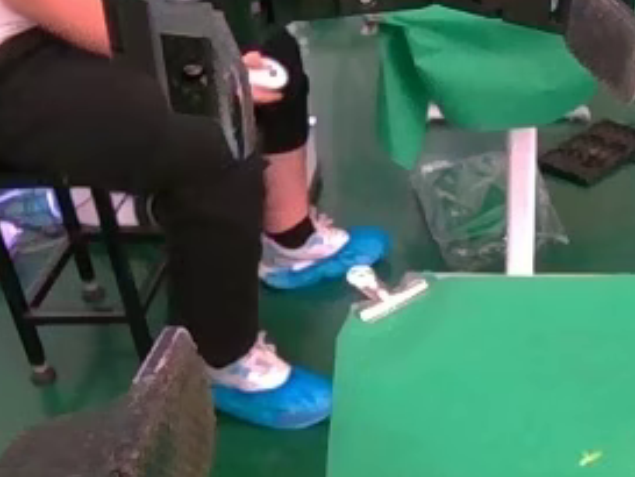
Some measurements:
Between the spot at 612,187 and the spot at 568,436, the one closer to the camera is the spot at 568,436.
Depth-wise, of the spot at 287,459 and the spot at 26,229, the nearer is the spot at 287,459.
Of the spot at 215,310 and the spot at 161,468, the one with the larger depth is the spot at 215,310.
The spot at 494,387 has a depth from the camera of 0.82m.
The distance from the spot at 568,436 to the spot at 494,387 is 0.08m.
